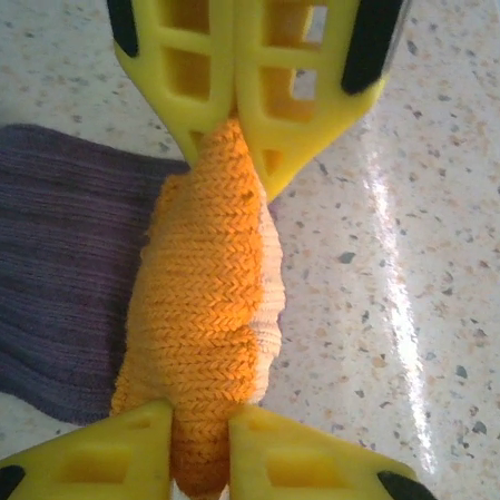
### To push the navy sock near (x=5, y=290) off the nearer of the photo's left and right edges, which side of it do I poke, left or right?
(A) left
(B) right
B

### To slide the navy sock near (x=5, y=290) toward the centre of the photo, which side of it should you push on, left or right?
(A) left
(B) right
A

